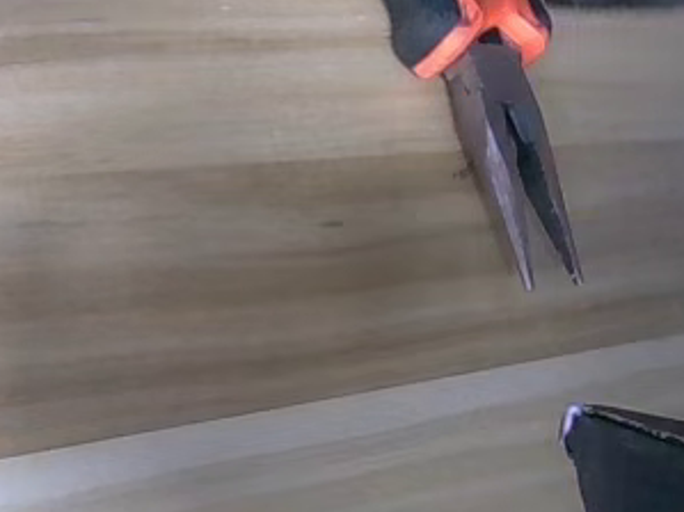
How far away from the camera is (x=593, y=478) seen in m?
0.104

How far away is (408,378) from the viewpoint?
0.697 ft

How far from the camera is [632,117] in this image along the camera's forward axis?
0.271 metres

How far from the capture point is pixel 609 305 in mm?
248

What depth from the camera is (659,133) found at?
0.903ft

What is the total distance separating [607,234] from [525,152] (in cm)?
3.6

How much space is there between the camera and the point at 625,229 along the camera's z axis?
0.846 feet

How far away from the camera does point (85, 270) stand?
7.17 inches

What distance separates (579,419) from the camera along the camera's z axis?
0.108 metres

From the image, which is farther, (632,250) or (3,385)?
(632,250)

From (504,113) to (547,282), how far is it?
44mm

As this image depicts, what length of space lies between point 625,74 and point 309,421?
0.143 metres

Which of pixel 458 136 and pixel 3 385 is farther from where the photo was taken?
pixel 458 136

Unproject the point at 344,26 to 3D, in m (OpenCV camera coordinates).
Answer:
(0.000, -0.056, 0.232)

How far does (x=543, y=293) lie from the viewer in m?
0.239

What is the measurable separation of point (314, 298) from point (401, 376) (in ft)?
0.090

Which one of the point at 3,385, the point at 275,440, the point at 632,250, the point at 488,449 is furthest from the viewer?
the point at 632,250

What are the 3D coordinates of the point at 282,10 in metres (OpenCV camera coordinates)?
(-0.015, -0.058, 0.225)

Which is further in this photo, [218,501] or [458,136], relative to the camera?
[458,136]

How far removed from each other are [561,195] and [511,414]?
0.189 feet

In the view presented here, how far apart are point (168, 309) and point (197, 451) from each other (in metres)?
0.031

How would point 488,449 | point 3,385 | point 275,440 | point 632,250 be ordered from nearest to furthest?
point 3,385, point 275,440, point 488,449, point 632,250

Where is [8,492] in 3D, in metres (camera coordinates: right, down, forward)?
(-0.063, 0.045, 0.162)
